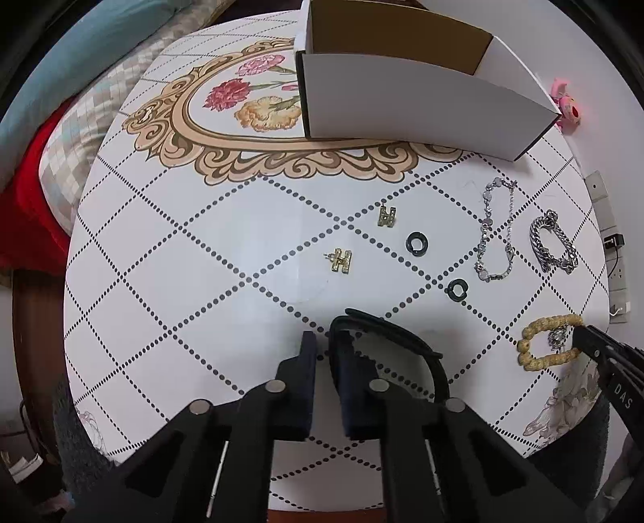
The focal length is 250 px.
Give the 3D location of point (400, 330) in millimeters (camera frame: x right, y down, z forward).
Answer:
(41, 30, 125)

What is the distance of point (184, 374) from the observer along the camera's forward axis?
125 millimetres

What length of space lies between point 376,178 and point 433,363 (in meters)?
0.115

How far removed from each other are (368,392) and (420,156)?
15.2 centimetres

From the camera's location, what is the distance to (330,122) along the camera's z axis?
137mm

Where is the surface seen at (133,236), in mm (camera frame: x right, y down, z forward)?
(-141, -27, 142)

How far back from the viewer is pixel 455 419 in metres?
0.058

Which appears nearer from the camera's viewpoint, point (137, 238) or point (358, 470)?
point (358, 470)

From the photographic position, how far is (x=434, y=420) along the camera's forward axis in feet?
0.208

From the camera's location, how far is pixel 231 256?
0.138m

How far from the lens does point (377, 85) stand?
0.338 feet

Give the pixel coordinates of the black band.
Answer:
(402, 342)

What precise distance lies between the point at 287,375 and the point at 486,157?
204mm

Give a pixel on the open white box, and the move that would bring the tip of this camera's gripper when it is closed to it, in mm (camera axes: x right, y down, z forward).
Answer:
[423, 105], offset (60, -135, -17)

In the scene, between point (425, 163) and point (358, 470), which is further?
point (425, 163)

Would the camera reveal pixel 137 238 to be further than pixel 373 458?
Yes

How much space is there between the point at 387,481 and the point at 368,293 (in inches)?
3.89

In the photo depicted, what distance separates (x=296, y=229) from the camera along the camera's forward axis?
14.0 cm

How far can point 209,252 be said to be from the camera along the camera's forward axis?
138 mm
